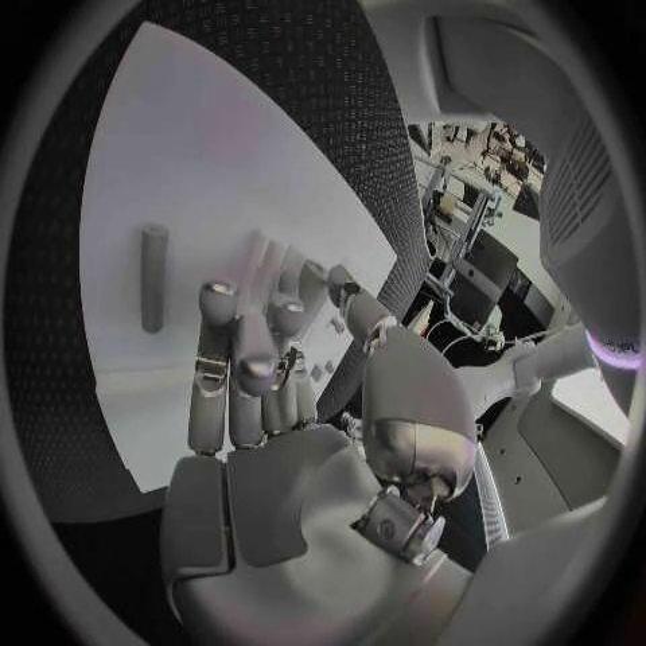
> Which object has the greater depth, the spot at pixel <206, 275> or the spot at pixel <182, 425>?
spot at pixel <182, 425>
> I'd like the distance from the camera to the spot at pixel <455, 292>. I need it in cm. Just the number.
101.6
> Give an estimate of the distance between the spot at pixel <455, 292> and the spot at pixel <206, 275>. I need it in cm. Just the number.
136.6
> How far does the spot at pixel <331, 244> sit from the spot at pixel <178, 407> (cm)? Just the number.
20.2
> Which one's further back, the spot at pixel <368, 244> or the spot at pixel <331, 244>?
spot at pixel <368, 244>
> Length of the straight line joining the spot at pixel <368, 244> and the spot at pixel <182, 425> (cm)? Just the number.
28.2
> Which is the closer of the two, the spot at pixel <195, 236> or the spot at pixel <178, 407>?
spot at pixel <195, 236>
